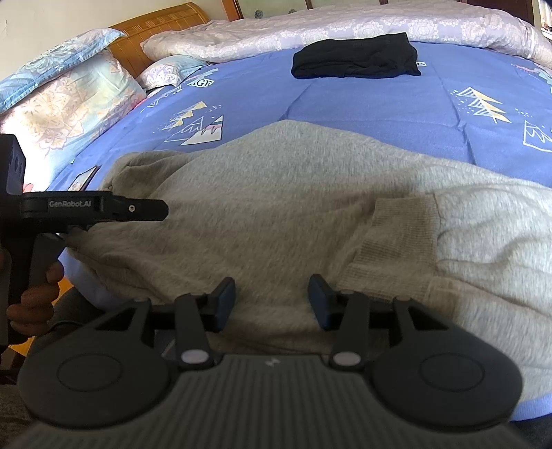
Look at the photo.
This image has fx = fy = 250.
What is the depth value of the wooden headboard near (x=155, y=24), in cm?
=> 108.3 centimeters
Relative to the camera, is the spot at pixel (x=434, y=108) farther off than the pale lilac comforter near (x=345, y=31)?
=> No
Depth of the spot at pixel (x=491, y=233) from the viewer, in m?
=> 0.108 meters
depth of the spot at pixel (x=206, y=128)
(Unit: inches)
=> 16.4 inches
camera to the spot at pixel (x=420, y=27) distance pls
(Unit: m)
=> 0.514 meters
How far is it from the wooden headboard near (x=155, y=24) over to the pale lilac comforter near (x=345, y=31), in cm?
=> 118.0 centimeters
